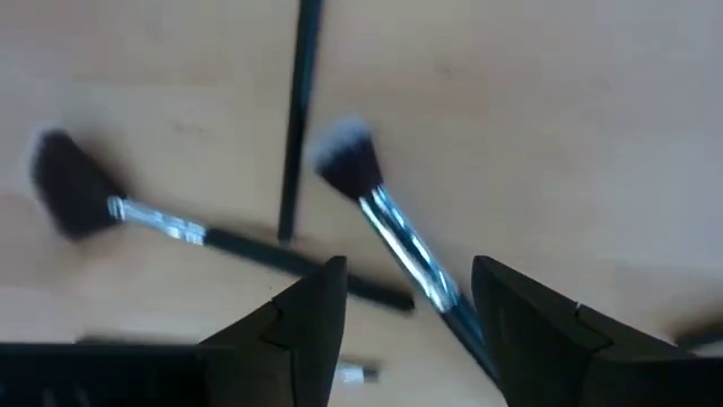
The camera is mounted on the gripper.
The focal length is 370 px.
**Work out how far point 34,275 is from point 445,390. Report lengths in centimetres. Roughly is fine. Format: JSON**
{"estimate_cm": 18}

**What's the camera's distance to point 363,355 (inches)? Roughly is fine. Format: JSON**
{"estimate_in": 6}

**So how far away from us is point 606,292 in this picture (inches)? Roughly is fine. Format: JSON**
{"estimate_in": 5}

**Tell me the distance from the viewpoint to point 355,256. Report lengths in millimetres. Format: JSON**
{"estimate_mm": 134}

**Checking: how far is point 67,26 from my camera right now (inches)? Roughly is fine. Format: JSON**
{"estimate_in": 5}

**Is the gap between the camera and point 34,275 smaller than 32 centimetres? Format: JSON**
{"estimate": true}

